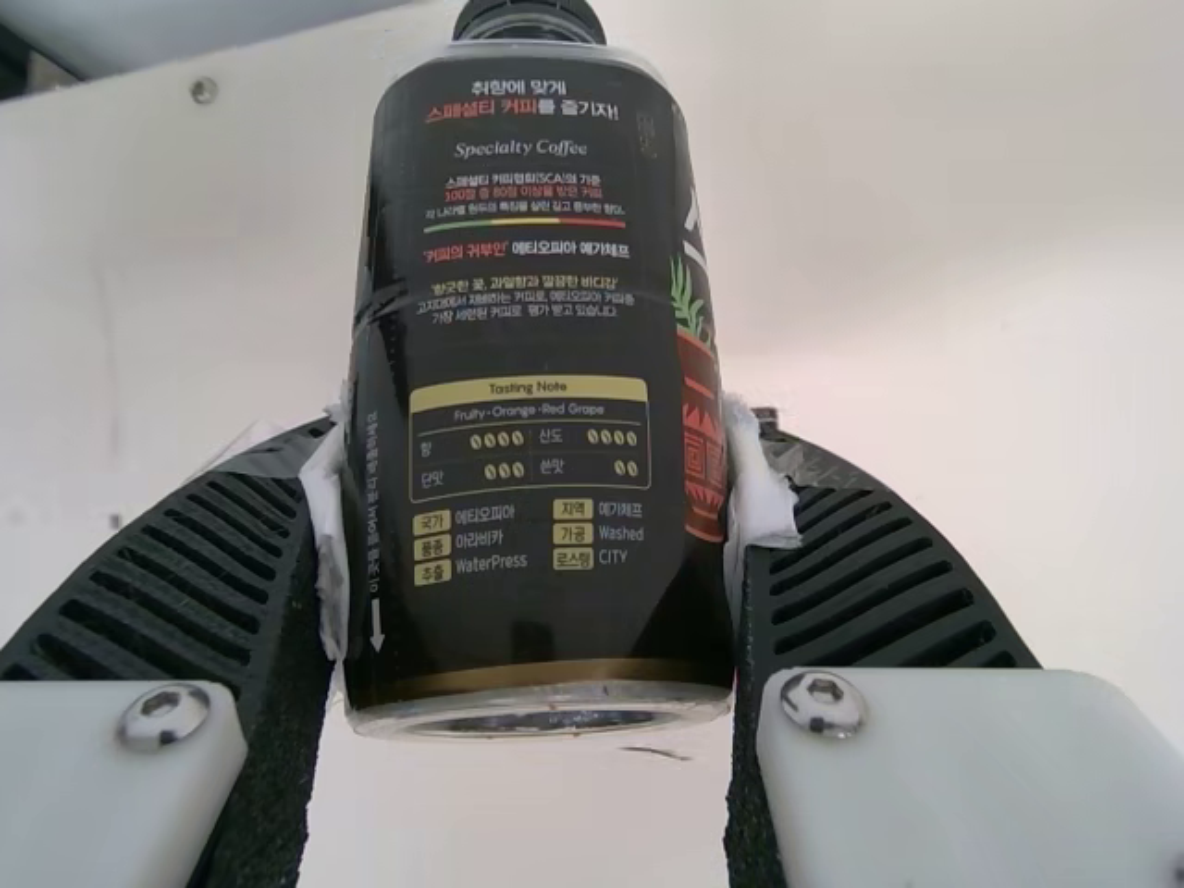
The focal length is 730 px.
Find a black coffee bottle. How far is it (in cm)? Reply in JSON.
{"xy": [535, 352], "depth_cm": 9.6}
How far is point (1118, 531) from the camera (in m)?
0.233
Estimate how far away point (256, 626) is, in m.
0.078
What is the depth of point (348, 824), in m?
0.279
